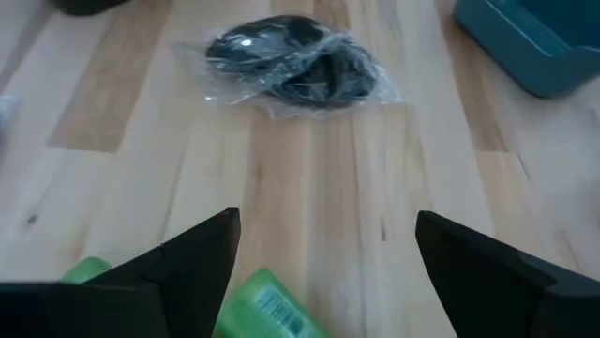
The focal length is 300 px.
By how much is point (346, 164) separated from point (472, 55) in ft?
0.613

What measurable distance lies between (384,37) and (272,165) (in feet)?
0.587

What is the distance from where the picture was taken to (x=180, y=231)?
0.615 feet

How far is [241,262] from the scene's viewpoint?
18.3 centimetres

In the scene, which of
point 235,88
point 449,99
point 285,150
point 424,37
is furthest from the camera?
point 424,37

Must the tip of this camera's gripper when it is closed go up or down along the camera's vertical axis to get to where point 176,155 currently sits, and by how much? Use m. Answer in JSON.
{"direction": "up", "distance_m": 0.030}

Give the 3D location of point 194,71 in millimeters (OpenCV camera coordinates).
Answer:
(-85, -81, 246)

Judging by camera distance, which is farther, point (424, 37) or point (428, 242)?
point (424, 37)

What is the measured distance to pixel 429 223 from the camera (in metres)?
0.097

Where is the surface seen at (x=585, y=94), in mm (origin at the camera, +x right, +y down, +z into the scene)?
(271, -73, 286)

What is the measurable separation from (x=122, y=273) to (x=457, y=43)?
341 mm

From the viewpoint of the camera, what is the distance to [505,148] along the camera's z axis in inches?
9.68

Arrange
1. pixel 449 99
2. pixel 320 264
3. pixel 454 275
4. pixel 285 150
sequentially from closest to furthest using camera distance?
pixel 454 275 → pixel 320 264 → pixel 285 150 → pixel 449 99

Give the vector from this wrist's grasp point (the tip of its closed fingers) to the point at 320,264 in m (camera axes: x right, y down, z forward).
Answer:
(0.002, 0.039, 0.079)

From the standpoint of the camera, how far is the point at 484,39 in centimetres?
28.7

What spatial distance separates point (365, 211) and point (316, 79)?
0.351ft

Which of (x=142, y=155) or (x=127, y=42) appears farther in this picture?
(x=127, y=42)

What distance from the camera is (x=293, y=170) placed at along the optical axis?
215 mm

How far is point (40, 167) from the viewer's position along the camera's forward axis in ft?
0.641

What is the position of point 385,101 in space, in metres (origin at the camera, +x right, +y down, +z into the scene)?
(0.072, -0.058, 0.255)

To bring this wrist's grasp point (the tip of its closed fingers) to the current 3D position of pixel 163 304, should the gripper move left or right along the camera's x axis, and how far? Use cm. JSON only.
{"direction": "left", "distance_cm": 3.7}

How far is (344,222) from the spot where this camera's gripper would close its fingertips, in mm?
96

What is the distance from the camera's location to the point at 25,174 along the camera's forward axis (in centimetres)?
19.2

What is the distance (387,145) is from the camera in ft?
0.769

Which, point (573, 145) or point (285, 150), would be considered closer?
point (285, 150)

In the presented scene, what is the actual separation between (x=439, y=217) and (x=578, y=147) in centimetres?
25.0

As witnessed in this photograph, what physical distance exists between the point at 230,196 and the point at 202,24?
0.170 meters
